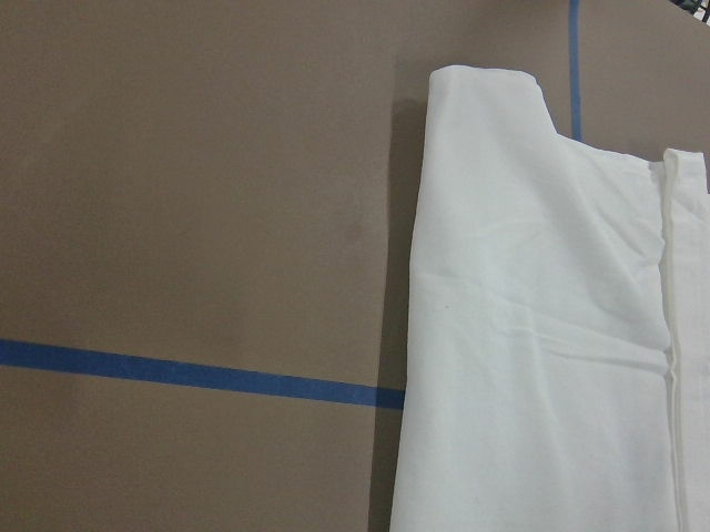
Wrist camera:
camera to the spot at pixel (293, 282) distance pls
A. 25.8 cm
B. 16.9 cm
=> A.
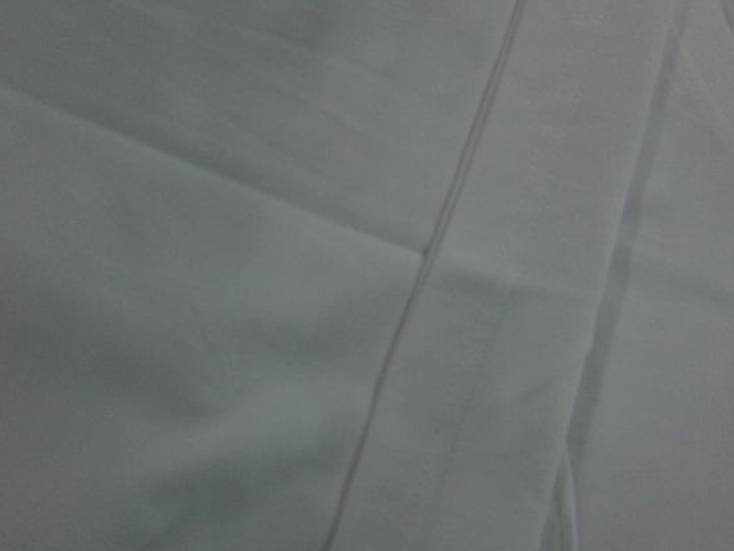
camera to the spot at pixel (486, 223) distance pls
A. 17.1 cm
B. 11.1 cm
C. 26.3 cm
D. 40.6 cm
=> A.
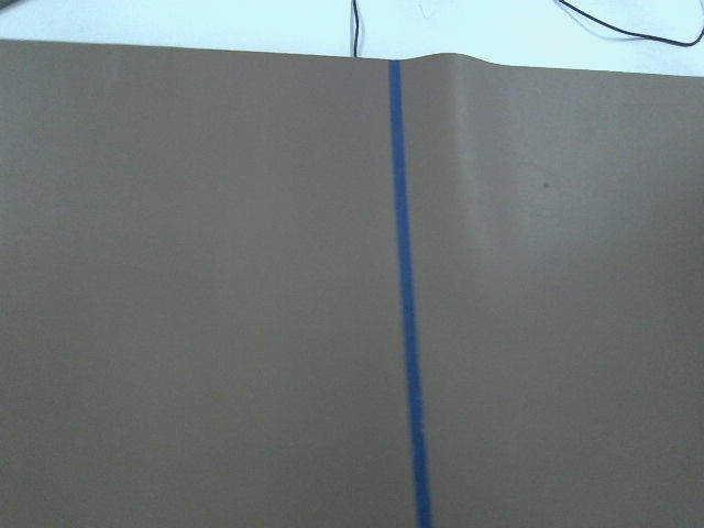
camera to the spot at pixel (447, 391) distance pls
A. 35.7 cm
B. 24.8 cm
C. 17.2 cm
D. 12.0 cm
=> A.
